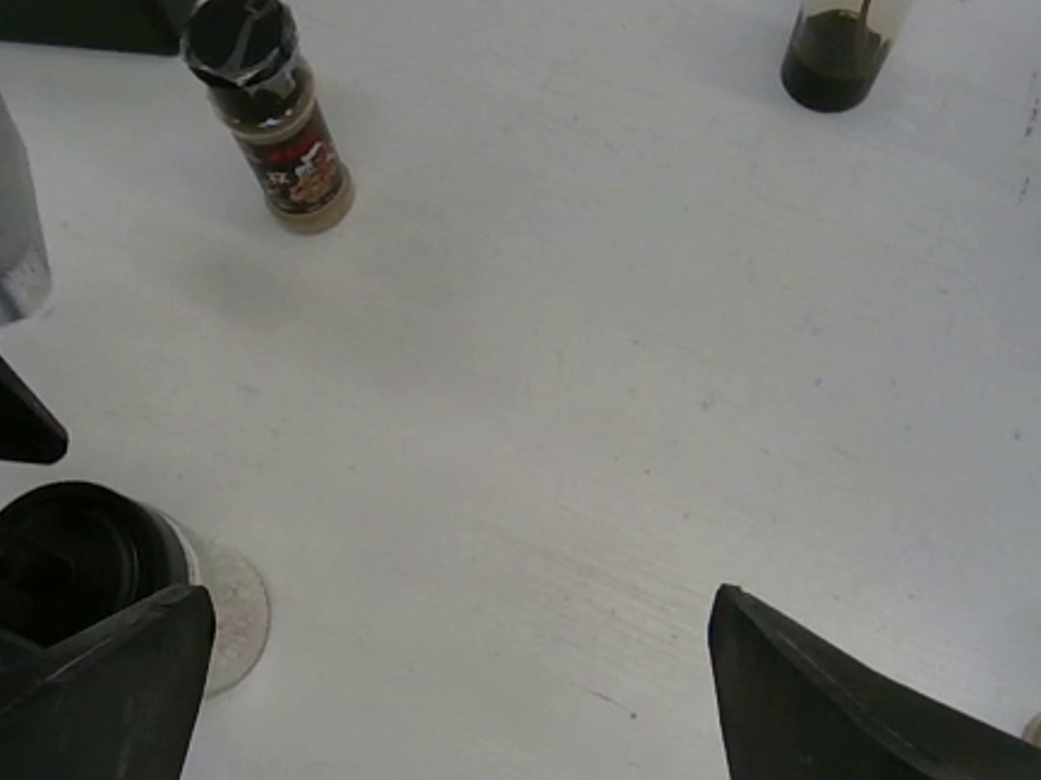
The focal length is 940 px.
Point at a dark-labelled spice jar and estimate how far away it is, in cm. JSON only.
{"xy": [277, 114], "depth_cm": 35.0}
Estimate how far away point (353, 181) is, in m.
0.432
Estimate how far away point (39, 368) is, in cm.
42.1
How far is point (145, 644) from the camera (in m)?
0.123
